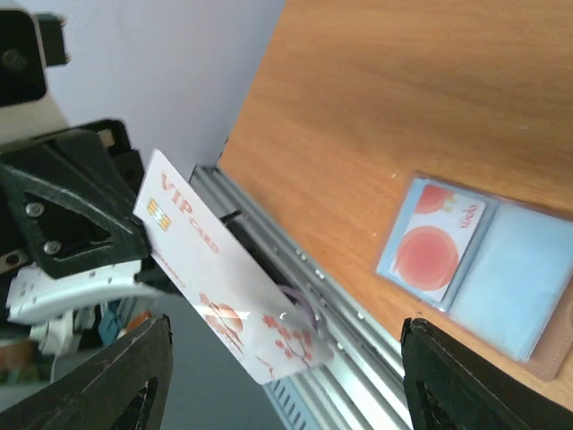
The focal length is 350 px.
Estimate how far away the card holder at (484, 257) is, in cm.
25.7
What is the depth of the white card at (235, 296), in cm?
12.4
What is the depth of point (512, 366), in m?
0.239
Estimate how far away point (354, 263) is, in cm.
36.1
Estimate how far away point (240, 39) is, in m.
0.646
